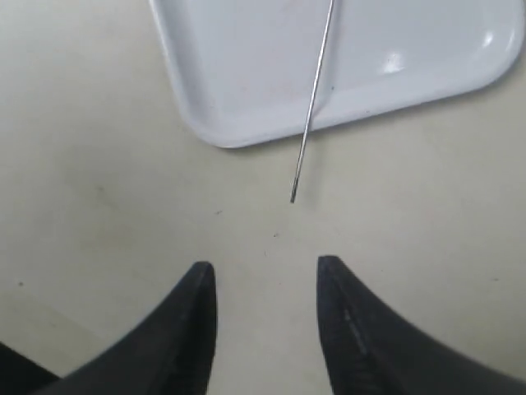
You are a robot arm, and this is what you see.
Q: how far from the tray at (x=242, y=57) are the gripper tips right now
A: 15.7 cm
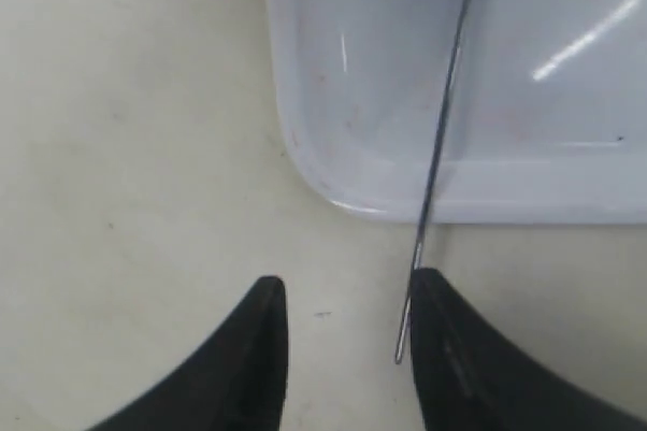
Q: how far from the tray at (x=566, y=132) are the gripper tips right now
A: 7.6 cm
